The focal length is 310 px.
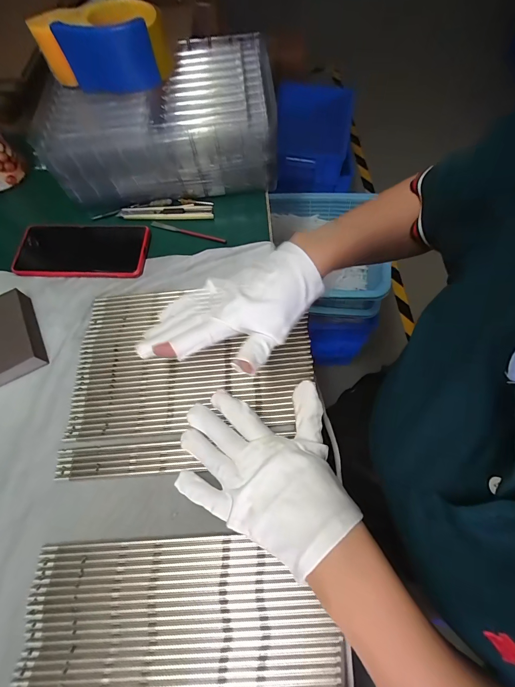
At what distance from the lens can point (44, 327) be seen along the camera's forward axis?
36.4 cm

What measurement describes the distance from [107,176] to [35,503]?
0.369 meters

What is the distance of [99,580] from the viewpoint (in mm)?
270

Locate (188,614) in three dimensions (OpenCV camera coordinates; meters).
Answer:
(-0.057, 0.223, 0.259)

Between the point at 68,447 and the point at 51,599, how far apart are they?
0.123 metres

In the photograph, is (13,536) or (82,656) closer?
(82,656)

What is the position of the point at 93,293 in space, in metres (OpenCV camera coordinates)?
(-0.198, -0.061, 0.380)

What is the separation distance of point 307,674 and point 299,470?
0.508ft

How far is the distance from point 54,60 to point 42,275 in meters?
0.242

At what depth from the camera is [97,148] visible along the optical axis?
357mm

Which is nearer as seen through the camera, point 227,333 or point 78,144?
point 227,333

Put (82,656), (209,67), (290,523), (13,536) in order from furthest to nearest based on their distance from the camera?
(209,67) > (13,536) > (82,656) > (290,523)

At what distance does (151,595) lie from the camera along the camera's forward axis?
10.40 inches

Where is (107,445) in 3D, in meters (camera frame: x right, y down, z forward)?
(-0.149, 0.102, 0.312)

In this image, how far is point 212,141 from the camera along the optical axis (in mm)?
362

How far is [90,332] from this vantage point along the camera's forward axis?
0.361 meters

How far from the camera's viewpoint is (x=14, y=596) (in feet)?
0.896

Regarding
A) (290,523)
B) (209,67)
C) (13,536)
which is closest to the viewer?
(290,523)

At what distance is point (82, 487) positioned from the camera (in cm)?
29.9

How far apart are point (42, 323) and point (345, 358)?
0.845 metres

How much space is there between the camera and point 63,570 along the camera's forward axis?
273 mm

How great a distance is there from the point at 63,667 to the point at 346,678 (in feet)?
0.723

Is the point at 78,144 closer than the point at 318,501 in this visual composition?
No
